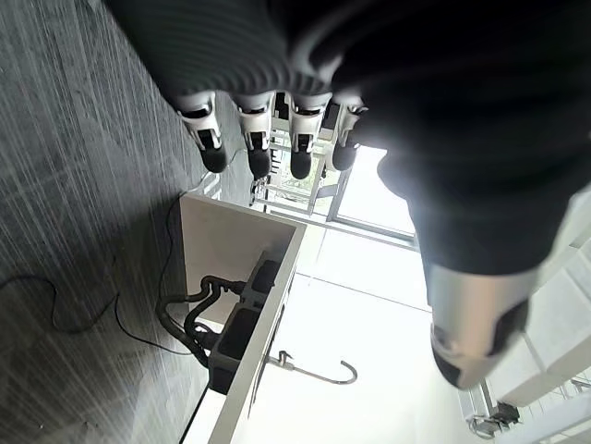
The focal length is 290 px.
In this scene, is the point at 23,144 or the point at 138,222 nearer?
the point at 23,144

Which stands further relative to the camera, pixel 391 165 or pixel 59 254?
pixel 59 254

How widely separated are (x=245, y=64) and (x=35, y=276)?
0.899m

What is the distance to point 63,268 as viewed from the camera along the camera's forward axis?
766 mm

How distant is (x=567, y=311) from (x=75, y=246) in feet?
9.302

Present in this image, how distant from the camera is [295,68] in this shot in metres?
0.069

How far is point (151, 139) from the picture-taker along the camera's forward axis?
3.125ft

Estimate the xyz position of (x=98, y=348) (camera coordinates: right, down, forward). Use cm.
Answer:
(-72.0, 38.9, 102.9)

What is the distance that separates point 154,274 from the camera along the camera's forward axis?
124.3 cm

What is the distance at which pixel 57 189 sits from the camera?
0.686 m

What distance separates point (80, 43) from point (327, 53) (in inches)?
33.60

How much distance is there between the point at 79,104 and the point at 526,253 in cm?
89.6

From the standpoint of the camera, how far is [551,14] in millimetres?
37

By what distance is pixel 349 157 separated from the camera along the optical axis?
0.545 feet

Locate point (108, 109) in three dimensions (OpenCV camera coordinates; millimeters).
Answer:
(-502, -342, 755)

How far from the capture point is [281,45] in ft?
0.206

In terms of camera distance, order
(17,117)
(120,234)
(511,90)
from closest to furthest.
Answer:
(511,90)
(17,117)
(120,234)

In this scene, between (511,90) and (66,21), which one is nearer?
(511,90)

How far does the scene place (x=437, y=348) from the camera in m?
0.074

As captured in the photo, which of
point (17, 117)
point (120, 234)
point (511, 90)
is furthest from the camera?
point (120, 234)

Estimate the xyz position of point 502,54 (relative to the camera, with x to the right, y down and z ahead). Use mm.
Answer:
(30, -27, 41)

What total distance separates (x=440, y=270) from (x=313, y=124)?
0.336 feet

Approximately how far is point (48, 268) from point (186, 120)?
33.34 inches
